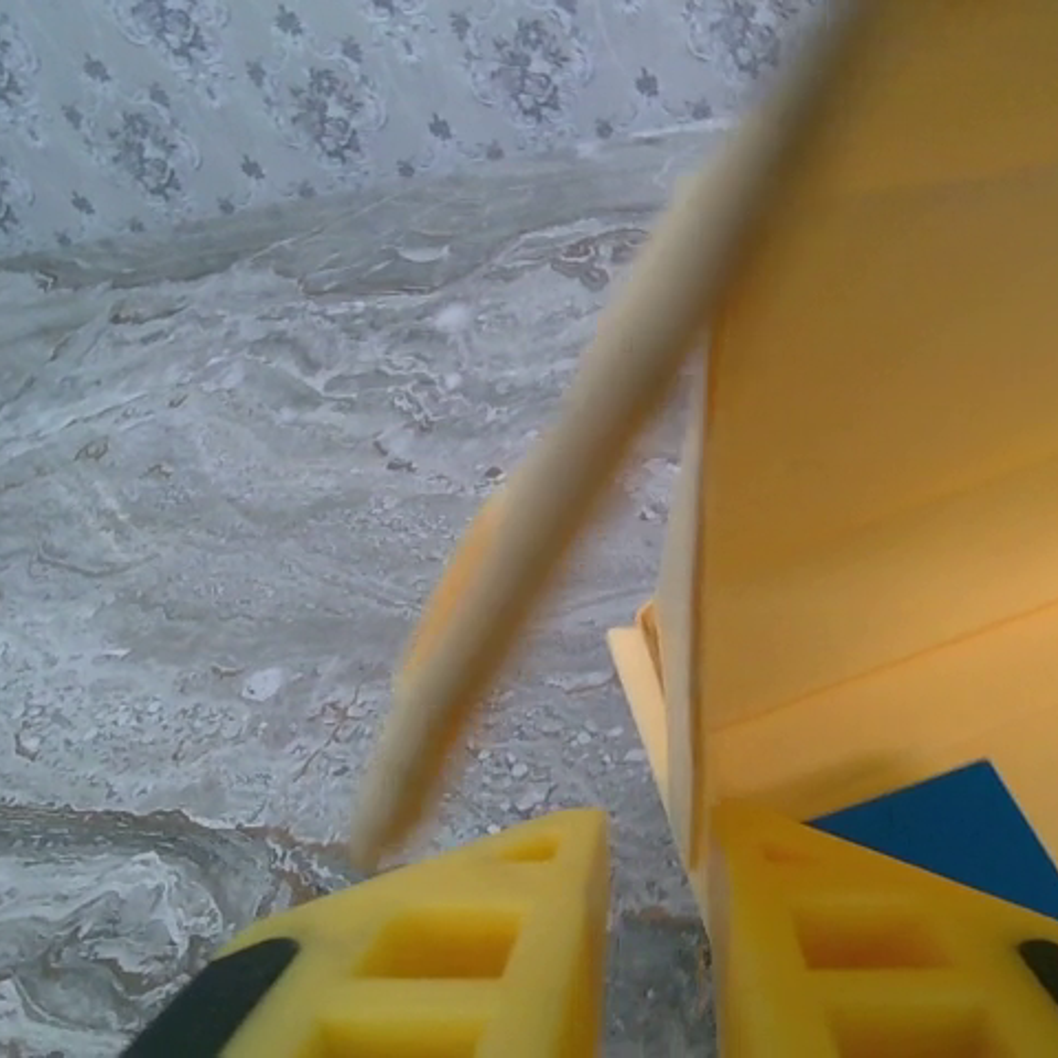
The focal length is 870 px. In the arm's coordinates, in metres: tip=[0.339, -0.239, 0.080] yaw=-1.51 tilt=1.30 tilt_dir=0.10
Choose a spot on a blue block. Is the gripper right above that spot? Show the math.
Blue block: pixel (953, 825)
Going straight down, the gripper lands at: (724, 1053)
Offset right in the image ≈ 0.036 m
Offset up in the image ≈ 0.014 m
Image right, in the arm's axes = (cos(yaw), sin(yaw)) = (cos(-1.51), sin(-1.51)) = (0.061, -0.998)
Image up, in the arm's axes = (-sin(yaw), cos(yaw)) = (0.998, 0.061)
Move = offset right × image right + offset up × image up = 0.036 × (0.061, -0.998) + 0.014 × (0.998, 0.061) = (0.016, -0.035) m
Target = tip + move = (0.339, -0.239) + (0.016, -0.035) = (0.355, -0.274) m
Distance to move = √(0.016² + (-0.035)²) = 0.038 m
Lined up (within 0.02 m)? 0.038 ≥ 0.02, so no
